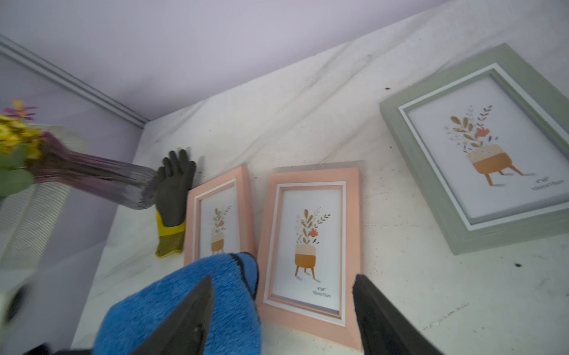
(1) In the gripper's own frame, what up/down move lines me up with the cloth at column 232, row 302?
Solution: It's 0.077 m down.
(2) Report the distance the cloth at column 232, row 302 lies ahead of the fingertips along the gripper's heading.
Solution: Still 0.044 m.
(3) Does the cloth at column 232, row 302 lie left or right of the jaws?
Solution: Hmm, left.
